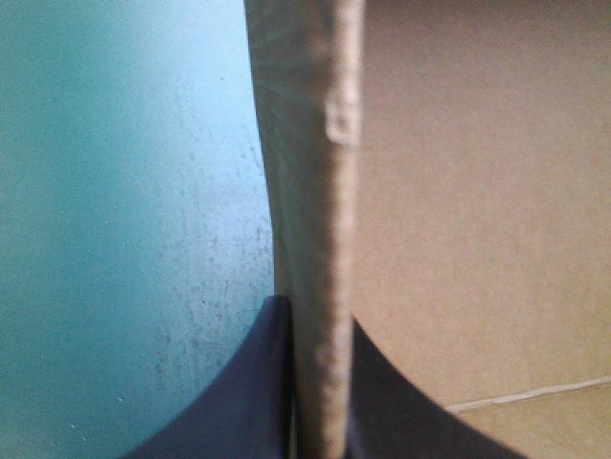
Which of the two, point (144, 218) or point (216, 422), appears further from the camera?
point (144, 218)

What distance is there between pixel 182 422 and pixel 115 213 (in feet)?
0.852

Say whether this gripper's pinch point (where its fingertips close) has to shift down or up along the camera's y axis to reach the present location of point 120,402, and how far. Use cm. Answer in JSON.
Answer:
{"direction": "down", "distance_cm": 7.8}

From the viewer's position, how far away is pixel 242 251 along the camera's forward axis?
1.016ft

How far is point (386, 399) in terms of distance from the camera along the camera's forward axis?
2.85 inches

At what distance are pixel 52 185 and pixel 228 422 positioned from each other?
28.4 cm

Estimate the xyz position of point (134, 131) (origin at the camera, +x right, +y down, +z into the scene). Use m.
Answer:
(-0.116, -0.052, 0.329)

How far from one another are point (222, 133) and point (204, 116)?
0.74 inches

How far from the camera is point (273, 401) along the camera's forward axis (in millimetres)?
73

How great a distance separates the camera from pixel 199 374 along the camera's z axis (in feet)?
0.913

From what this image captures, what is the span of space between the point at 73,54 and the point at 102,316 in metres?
0.190

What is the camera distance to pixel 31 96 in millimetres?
324

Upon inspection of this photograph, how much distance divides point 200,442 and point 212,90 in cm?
31.8

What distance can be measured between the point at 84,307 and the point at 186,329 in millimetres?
61

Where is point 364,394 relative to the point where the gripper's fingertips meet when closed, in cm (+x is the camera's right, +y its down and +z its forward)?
(0.8, -0.2, -4.6)

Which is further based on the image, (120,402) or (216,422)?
(120,402)

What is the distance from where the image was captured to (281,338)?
3.65 inches

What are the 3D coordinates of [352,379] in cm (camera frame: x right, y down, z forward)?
(0.8, 2.9, 7.8)

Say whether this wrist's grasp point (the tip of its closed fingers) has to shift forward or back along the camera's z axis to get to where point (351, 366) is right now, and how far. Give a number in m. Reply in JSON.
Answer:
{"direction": "back", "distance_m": 0.037}

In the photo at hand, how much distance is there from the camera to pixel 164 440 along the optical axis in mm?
63

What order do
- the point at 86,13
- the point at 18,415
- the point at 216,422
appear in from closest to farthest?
1. the point at 216,422
2. the point at 18,415
3. the point at 86,13

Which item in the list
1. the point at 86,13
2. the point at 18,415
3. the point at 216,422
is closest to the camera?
the point at 216,422

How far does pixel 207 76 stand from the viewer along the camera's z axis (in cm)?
35.6

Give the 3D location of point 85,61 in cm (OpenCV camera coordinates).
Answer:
(-15.5, -10.4, 34.2)

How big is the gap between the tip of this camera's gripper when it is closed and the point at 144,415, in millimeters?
191

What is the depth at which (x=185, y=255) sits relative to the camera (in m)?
0.303
